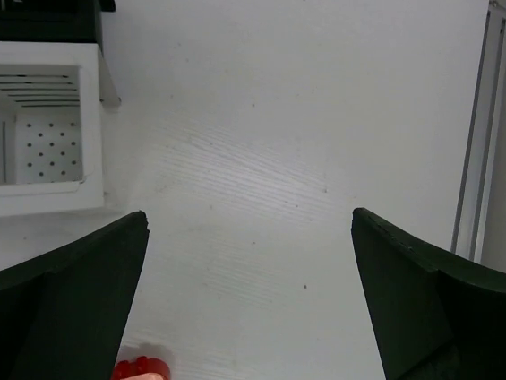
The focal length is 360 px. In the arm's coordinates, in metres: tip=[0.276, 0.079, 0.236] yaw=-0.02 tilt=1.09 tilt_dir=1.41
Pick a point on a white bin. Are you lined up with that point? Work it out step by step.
White bin: at (39, 92)
Going straight down, the gripper lands at: (200, 232)
Offset right in the picture ~ -0.130 m
Offset up in the picture ~ 0.100 m
Picture right, in the arm's axes = (cos(yaw), sin(yaw)) = (cos(-0.02), sin(-0.02)) = (1.000, -0.020)
Picture up, in the arm's axes = (-sin(yaw), cos(yaw)) = (0.020, 1.000)
Move = offset right * picture right + offset up * picture up = -0.130 * (1.000, -0.020) + 0.100 * (0.020, 1.000) = (-0.128, 0.103) m
Goal = tip + move = (0.276, 0.079) + (-0.128, 0.103) = (0.148, 0.182) m
Length of the move = sqrt((-0.128)**2 + 0.103**2) = 0.164 m
Lined up (within 0.02 m)? 0.164 >= 0.02, so no
